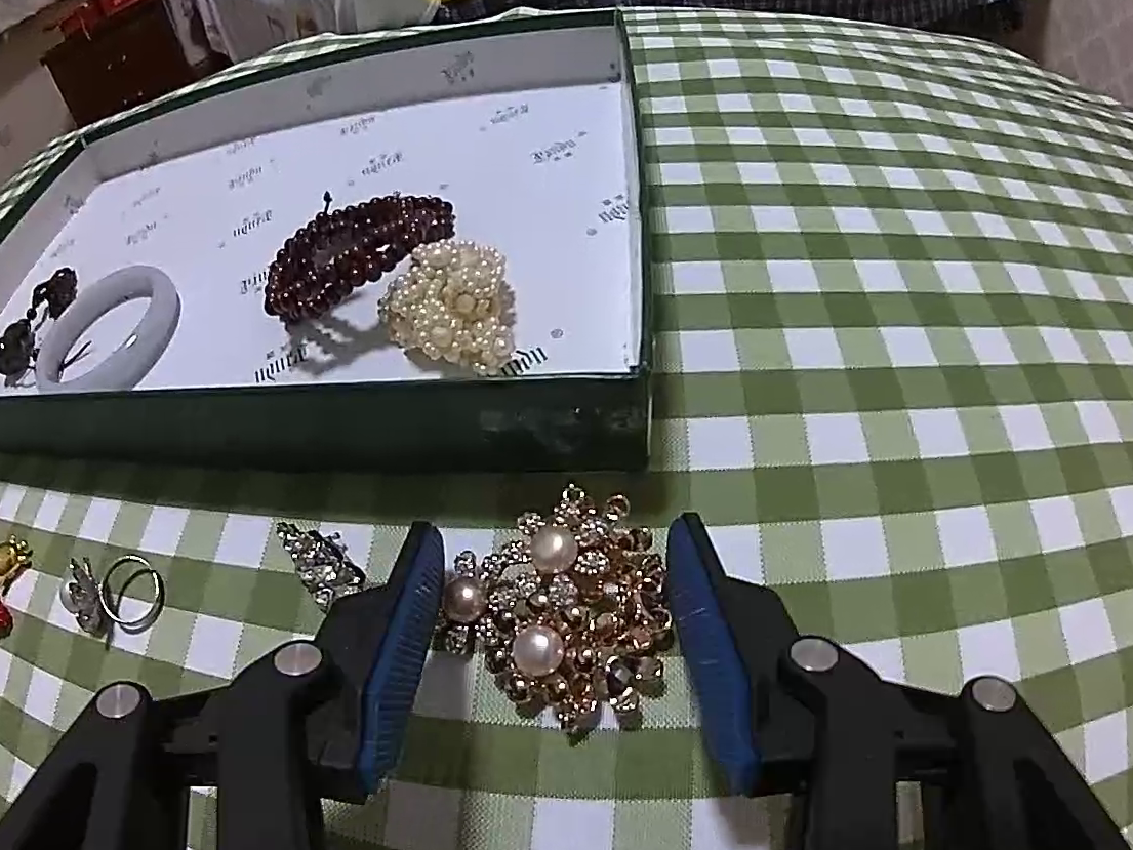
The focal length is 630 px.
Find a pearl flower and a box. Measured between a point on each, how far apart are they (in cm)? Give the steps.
Pearl flower: at (447, 308), depth ~ 15.4 cm
Box: at (510, 118), depth ~ 25.4 cm
Offset across the image ~ 9.6 cm
Depth offset = 25.4 - 15.4 = 10.0 cm
Total distance = sqrt(offset across the image**2 + depth offset**2) = sqrt(9.6**2 + 10.0**2) = 13.9 cm
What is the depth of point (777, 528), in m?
0.127
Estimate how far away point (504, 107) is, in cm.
26.1
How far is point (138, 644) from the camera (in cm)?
12.4
